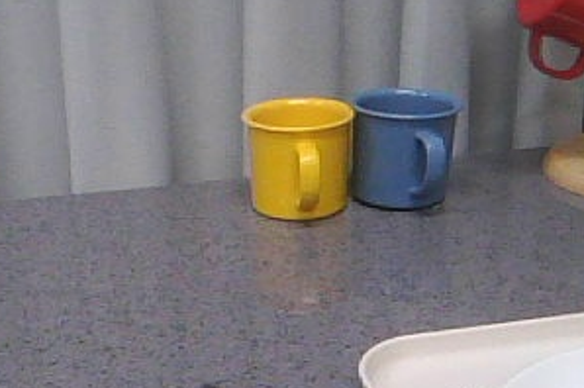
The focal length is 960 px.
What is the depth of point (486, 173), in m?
0.730
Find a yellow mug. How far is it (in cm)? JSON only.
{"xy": [300, 134], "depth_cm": 62.6}
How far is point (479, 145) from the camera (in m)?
0.787
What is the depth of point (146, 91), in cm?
71.6
